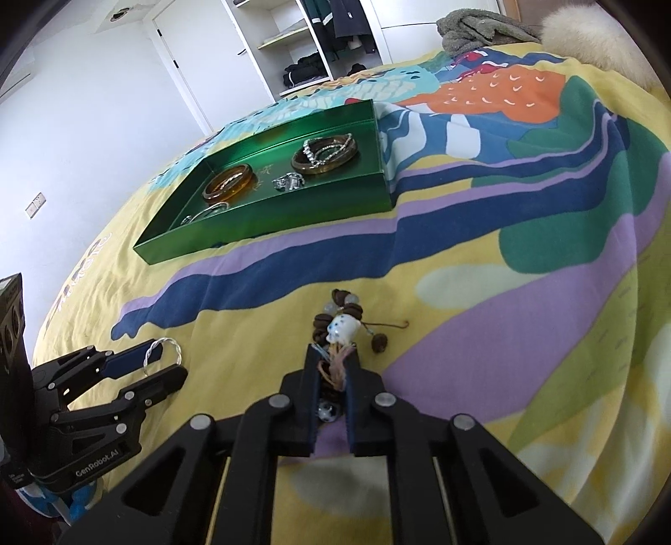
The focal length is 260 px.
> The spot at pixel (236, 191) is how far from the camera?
About 0.285m from the camera.
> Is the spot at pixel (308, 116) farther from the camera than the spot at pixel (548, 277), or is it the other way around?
The spot at pixel (308, 116) is the farther one.
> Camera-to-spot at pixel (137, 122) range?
1.359m from the camera.
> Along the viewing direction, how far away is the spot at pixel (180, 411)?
Estimated at 0.129m.
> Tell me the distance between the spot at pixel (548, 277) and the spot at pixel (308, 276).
Close to 0.136m.
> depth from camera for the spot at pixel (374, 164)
Around 0.223m.
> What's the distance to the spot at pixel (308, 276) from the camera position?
0.159m, roughly.
